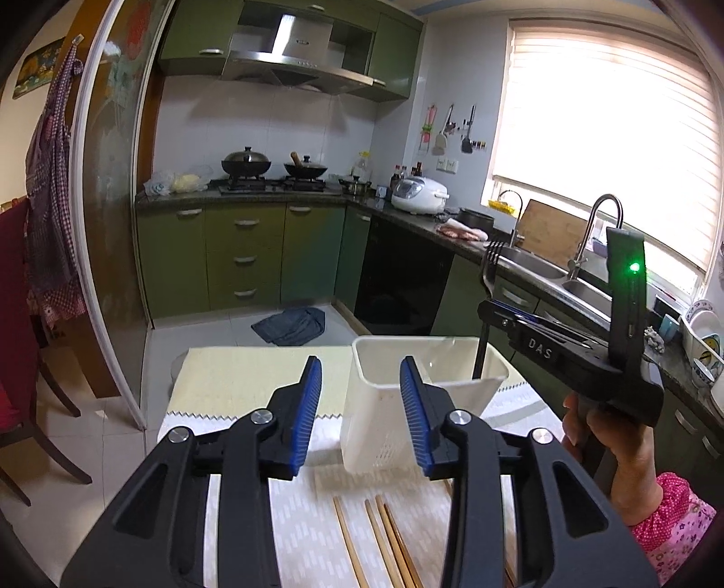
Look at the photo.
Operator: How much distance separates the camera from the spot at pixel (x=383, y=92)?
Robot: About 162.5 cm
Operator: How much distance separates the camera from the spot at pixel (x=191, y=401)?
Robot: About 30.9 cm
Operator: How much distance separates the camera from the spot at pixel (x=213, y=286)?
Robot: About 149.7 cm
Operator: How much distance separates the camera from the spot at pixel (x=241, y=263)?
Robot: About 152.3 cm
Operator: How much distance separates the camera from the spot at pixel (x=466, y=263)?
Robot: About 101.6 cm
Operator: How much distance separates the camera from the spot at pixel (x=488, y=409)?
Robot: About 38.5 cm
